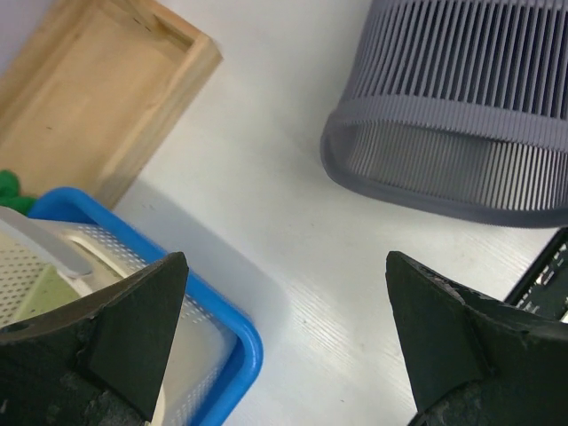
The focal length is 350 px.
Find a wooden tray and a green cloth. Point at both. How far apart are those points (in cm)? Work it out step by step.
Wooden tray: pixel (109, 71), depth ≈ 52.4 cm
Green cloth: pixel (11, 199), depth ≈ 49.6 cm
Gap across the image ≈ 23.4 cm
Depth gap = 52.4 - 49.6 = 2.8 cm
Straight-line distance = √(gap across the image² + depth gap²) = √(23.4² + 2.8²) = 23.6 cm
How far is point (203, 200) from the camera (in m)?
0.488
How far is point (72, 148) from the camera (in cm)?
52.0
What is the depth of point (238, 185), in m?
0.482
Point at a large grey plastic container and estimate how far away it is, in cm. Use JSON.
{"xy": [448, 123], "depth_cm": 21.2}
